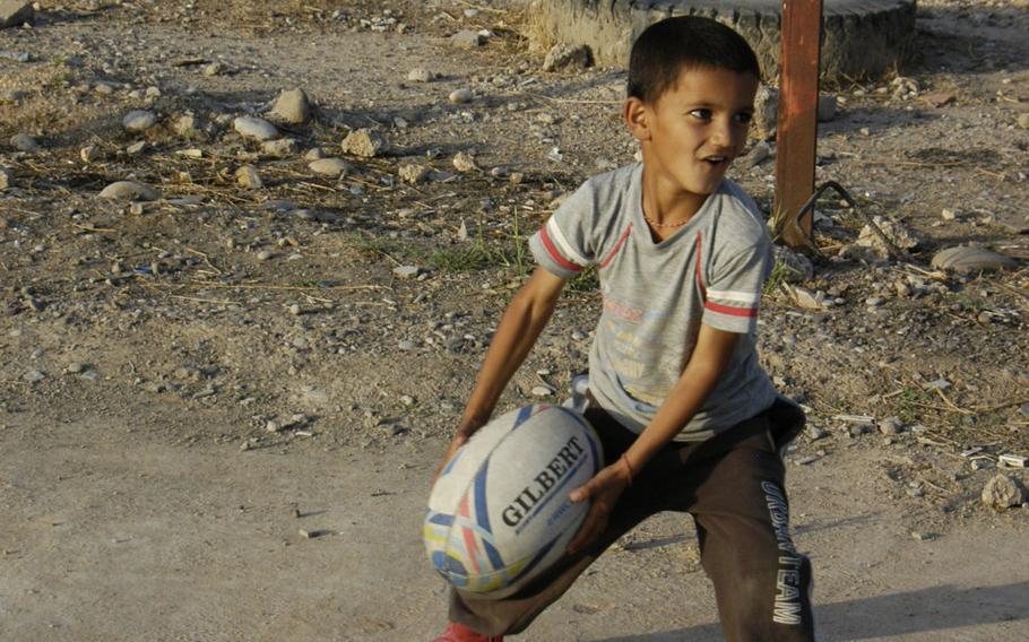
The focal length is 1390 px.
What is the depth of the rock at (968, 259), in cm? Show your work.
Edge pixels: (931, 259), (1016, 263)
Real size ≈ 36.4 cm
Size in the image = √((1016 − 931)² + (263 − 259)²) = 85 px
Distance from the camera = focal length × real size / size in the image = 1390 × 36.4 / 85 = 595.2 cm
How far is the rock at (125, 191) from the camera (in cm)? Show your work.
Edge pixels: (99, 192), (161, 194)
Real size ≈ 29.4 cm
Size in the image = √((161 − 99)² + (194 − 192)²) = 62 px
Distance from the camera = focal length × real size / size in the image = 1390 × 29.4 / 62 = 659.1 cm
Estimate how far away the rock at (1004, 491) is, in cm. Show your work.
Edge pixels: (981, 492), (1028, 492)
Real size ≈ 14.5 cm
Size in the image = 1028 − 981 = 47 px
Distance from the camera = focal length × real size / size in the image = 1390 × 14.5 / 47 = 428.8 cm
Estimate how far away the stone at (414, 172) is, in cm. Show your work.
Edge pixels: (398, 174), (429, 174)
Real size ≈ 16.0 cm
Size in the image = 429 − 398 = 31 px
Distance from the camera = focal length × real size / size in the image = 1390 × 16.0 / 31 = 717.4 cm
